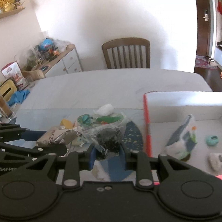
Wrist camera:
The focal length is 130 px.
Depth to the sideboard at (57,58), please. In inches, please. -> 40.0
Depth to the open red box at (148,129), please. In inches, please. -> 9.3
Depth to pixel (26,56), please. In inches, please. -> 34.8
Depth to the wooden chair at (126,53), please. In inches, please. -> 45.6
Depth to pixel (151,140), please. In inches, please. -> 12.8
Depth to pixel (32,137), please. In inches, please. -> 7.5
